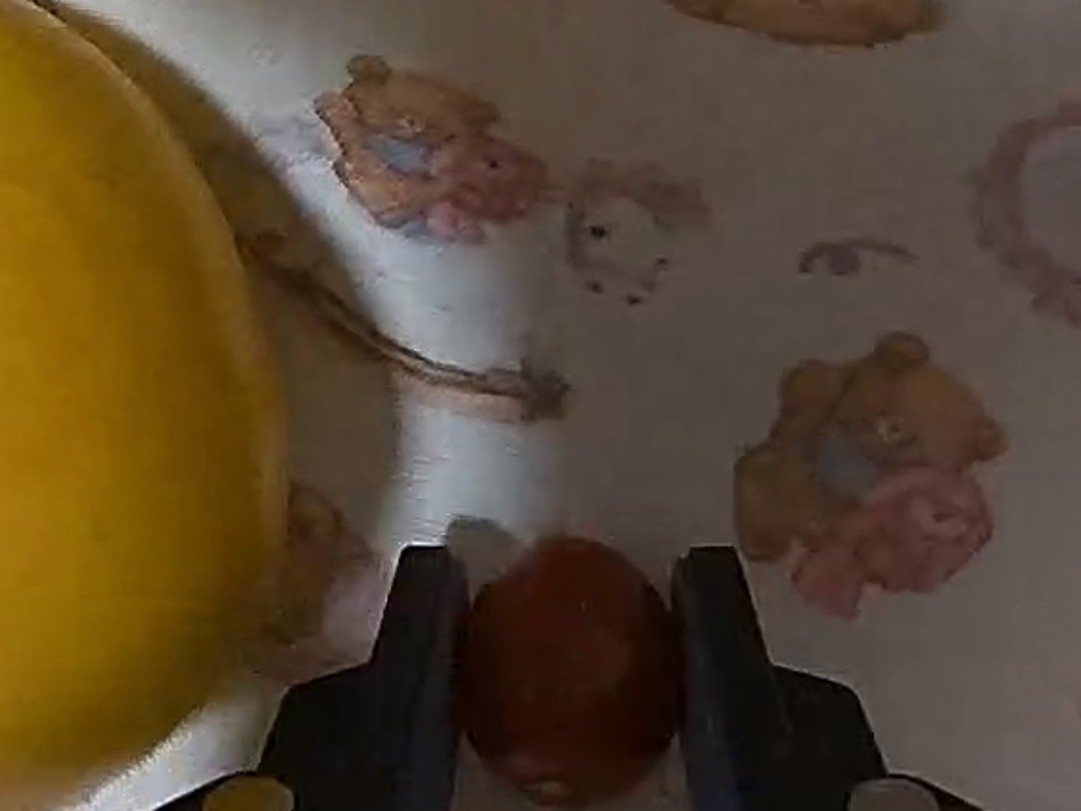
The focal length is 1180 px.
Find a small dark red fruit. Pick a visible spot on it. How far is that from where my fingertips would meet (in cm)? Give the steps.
Where the fingertips would meet: at (576, 602), depth ≈ 12.9 cm
Small dark red fruit: at (572, 658), depth ≈ 10.5 cm
Forward = object depth - fingertip depth = 10.5 - 12.9 = -2.4 cm
Right of the fingertips ≈ -0.1 cm
Down from the fingertips ≈ -0.1 cm
Distance = √(forward² + right² + down²) = √((-2.4)² + (-0.1)² + (-0.1)²) = 2.4 cm
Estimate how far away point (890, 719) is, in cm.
12.3
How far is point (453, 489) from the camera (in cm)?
13.6
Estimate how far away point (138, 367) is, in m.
0.088
